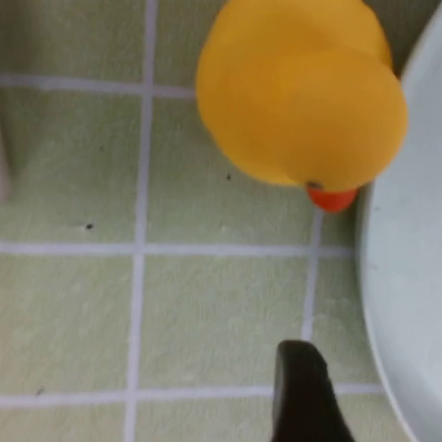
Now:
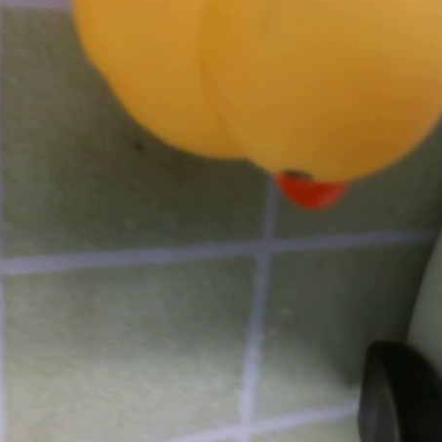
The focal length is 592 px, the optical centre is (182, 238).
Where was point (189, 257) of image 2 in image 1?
[261, 254]
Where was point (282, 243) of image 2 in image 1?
[327, 250]
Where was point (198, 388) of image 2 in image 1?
[266, 348]
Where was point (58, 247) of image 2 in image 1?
[179, 240]
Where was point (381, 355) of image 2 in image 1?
on the gripper
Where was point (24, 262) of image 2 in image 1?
[158, 248]
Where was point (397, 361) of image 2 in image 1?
on the gripper
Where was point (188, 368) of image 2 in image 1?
[259, 333]
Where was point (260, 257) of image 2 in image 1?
[311, 259]
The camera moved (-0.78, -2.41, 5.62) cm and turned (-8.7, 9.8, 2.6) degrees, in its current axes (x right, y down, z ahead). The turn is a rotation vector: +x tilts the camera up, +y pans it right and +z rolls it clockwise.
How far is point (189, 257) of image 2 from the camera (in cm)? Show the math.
Match in image 1: (261, 254)
Lens distortion: small
With the camera's turn undone = (261, 254) rotated by (8.7, -9.8, -2.6) degrees = (158, 162)
Disparity in y = 162 - 257 = -95 px
Pixels from centre = 162 - 238 = -76 px
Depth = (focal length * move down - pixels from centre * move ahead) / disparity = (592 * (-2.41) - (-76) * 5.62) / (-95) = (-1426.72 - (-427.12)) / (-95) = -999.6 / (-95) = 10.5 cm
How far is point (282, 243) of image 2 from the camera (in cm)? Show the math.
Match in image 1: (327, 250)
Lens distortion: small
With the camera's turn undone = (327, 250) rotated by (8.7, -9.8, -2.6) degrees = (222, 156)
Disparity in y = 156 - 243 = -87 px
Pixels from centre = 156 - 238 = -82 px
Depth = (focal length * move down - pixels from centre * move ahead) / disparity = (592 * (-2.41) - (-82) * 5.62) / (-87) = (-1426.72 - (-460.84)) / (-87) = -965.88 / (-87) = 11.1 cm
